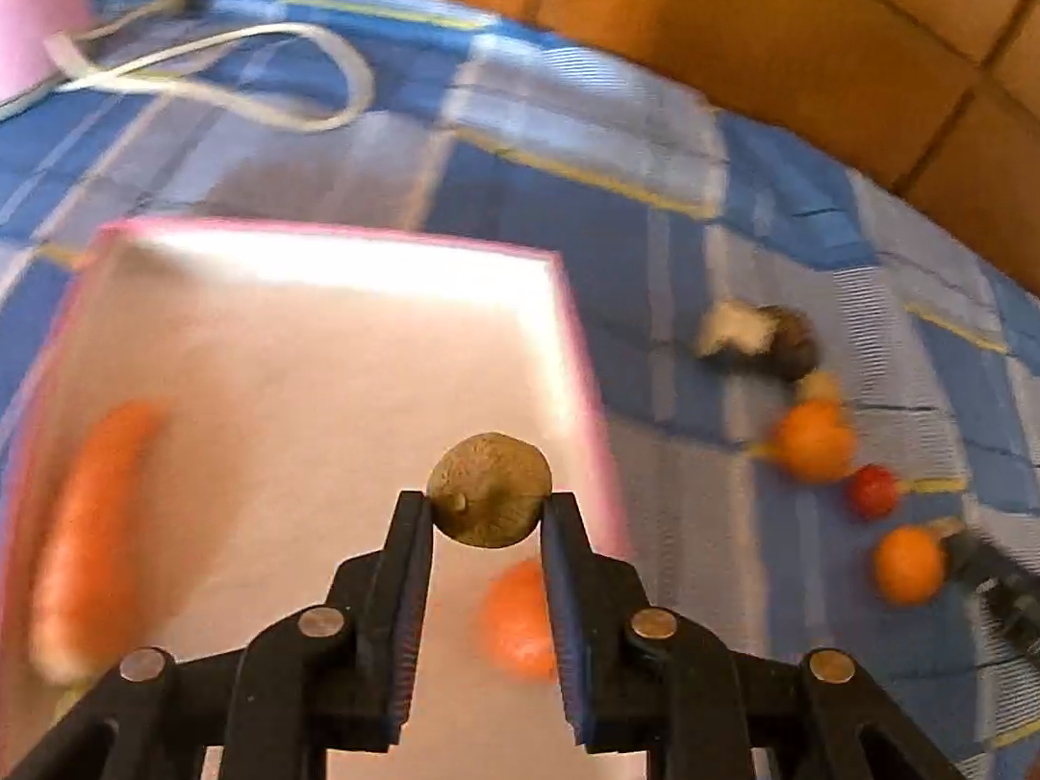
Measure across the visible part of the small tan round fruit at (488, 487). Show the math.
Actual span ≈ 2.4 cm
Opposite edges: (466, 544), (509, 436)
Span in pixels = √((509 - 466)² + (544 - 436)²) = 116 px
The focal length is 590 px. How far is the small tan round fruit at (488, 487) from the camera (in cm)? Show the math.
Depth = focal length · actual span / span in pixels = 590 · 2.4 / 116 = 12.2 cm
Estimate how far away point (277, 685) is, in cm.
6.3
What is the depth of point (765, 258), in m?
0.339
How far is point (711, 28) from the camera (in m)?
0.383
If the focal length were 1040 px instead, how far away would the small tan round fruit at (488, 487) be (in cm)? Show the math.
Depth = focal length · actual span / span in pixels = 1040 · 2.4 / 116 = 21.5 cm
